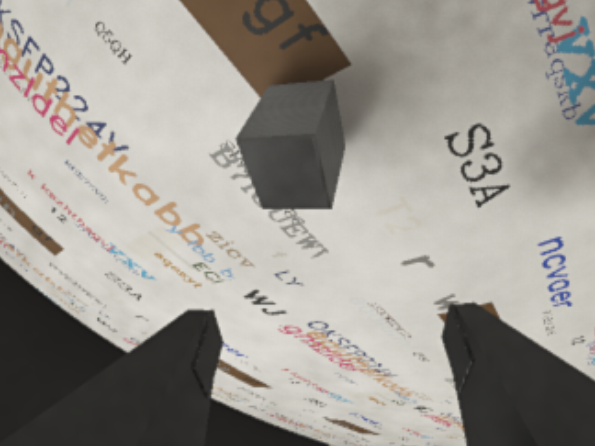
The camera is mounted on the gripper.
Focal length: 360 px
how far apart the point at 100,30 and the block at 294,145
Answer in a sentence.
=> In the real scene, the point at 100,30 and the block at 294,145 are separated by 8.6 centimetres, point to point.
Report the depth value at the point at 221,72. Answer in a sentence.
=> Seen from the camera, the point at 221,72 lies at a depth of 10.7 centimetres.
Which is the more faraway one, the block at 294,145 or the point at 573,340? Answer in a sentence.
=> Comparing the block at 294,145 with the point at 573,340, the object at greater depth is the point at 573,340.
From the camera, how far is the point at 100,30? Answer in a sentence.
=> The point at 100,30 sits 10.2 centimetres from the camera.
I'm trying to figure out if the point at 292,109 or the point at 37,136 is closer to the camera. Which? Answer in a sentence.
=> Measured from the camera, the closer of the point at 292,109 and the point at 37,136 is the point at 292,109.
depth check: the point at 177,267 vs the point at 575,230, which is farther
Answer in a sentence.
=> Of the point at 177,267 and the point at 575,230, the camera is farther from the point at 177,267.
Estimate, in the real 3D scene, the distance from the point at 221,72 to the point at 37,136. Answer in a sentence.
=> The 3D distance between the point at 221,72 and the point at 37,136 comes to 12.0 centimetres.
